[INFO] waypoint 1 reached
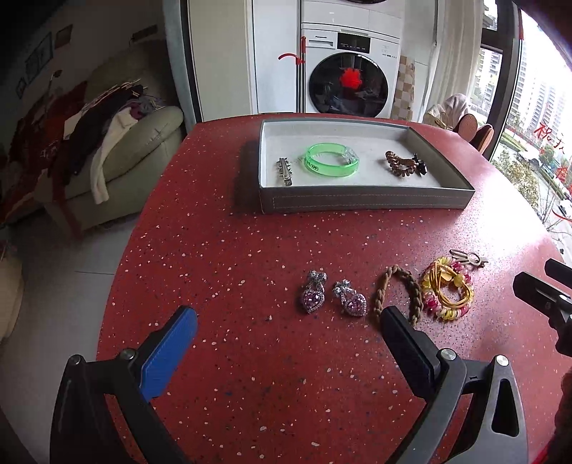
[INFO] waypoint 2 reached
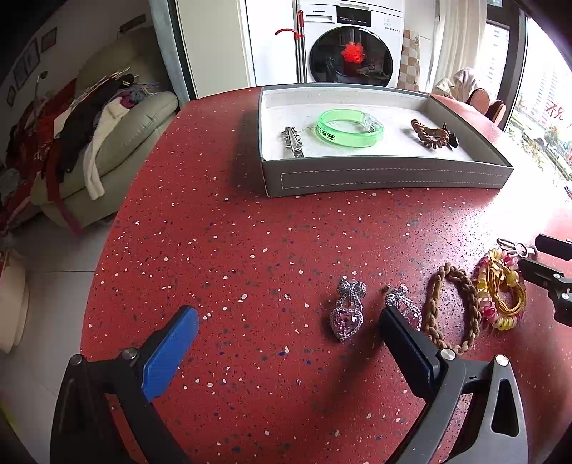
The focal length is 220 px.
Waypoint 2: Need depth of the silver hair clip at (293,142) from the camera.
19.7 cm.
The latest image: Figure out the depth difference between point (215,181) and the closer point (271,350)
8.4 cm.
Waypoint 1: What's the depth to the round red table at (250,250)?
20.5 cm.
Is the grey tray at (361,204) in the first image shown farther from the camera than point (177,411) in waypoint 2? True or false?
True.
